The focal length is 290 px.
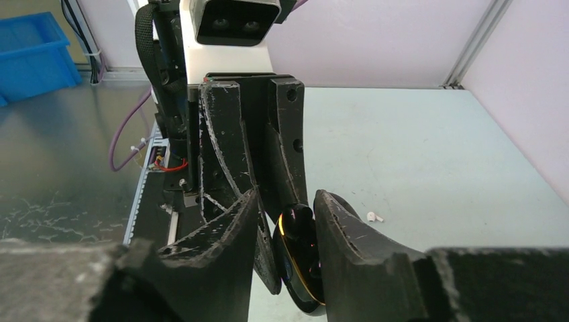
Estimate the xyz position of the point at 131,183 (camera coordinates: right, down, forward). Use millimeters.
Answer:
(-292, 41, 538)

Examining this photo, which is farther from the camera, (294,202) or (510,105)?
(510,105)

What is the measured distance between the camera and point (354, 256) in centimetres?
7.0

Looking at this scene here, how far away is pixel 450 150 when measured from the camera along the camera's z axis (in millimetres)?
679

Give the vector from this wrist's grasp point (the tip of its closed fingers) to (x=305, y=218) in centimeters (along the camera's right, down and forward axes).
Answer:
(1.1, 1.3, 0.5)

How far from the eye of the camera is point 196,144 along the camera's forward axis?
7.50 inches

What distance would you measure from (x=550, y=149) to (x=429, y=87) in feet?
1.217

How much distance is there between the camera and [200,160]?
183 millimetres

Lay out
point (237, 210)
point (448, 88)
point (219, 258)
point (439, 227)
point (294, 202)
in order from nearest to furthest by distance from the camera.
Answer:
point (219, 258) → point (237, 210) → point (294, 202) → point (439, 227) → point (448, 88)

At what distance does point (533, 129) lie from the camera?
2.204ft

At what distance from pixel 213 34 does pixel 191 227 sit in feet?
1.295

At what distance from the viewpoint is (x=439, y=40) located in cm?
81.6

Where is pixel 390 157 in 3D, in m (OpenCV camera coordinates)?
(0.231, -0.009, 0.646)

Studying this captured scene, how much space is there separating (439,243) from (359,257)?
1.750 feet

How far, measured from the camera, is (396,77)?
35.35 inches

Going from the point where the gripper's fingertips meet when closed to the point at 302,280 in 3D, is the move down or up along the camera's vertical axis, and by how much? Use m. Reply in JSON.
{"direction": "down", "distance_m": 0.037}

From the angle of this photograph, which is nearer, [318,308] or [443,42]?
[318,308]

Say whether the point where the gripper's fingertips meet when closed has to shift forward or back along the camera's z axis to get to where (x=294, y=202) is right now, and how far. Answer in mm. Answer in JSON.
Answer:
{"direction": "forward", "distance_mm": 27}

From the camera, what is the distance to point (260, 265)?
6.40 inches

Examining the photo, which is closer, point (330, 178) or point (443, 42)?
point (330, 178)

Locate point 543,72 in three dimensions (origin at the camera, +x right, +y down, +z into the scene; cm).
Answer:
(58.1, -20.3, 64.8)

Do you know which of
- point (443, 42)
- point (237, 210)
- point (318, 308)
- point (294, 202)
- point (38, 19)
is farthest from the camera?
point (443, 42)

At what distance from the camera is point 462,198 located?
59.0cm

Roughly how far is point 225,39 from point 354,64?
2.430ft

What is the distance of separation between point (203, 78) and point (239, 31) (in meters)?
0.035

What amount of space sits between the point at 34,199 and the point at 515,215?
90.3 cm

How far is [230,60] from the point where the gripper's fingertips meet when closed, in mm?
97
